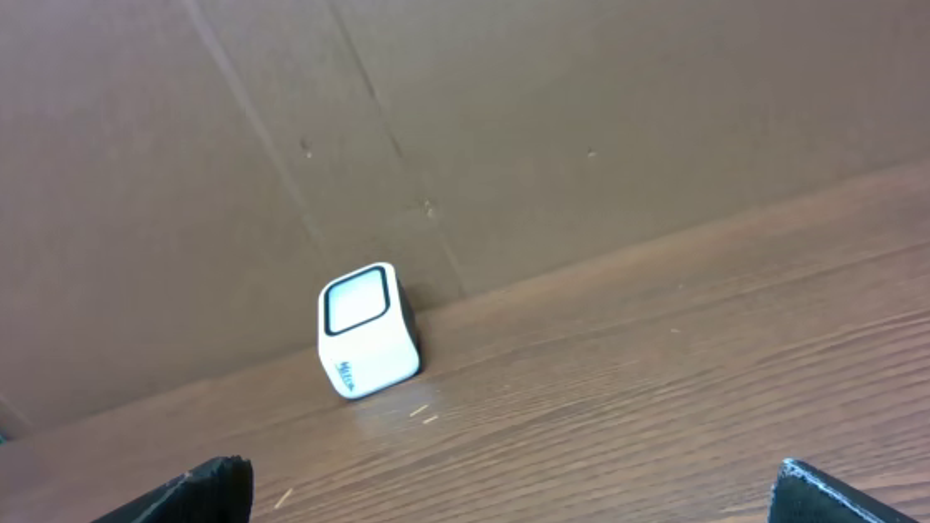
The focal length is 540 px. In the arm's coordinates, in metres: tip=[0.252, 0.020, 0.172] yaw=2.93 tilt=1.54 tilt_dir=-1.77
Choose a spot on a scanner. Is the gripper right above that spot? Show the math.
Scanner: pixel (366, 332)
Where the gripper would land: below the image
Error right in the image: about -0.197 m
Error up in the image: about 0.381 m
Image right, in the arm's axes = (cos(yaw), sin(yaw)) = (cos(2.93), sin(2.93)) = (-0.978, 0.210)
Image up, in the arm's axes = (-sin(yaw), cos(yaw)) = (-0.210, -0.978)
Move = error right * image right + error up * image up = -0.197 * (-0.978, 0.210) + 0.381 * (-0.210, -0.978) = (0.113, -0.414) m
Target = tip + move = (0.252, 0.020) + (0.113, -0.414) = (0.365, -0.394) m
Distance to move = sqrt(0.113^2 + (-0.414)^2) = 0.429 m
Lined up (within 0.02 m)? 0.429 >= 0.02, so no
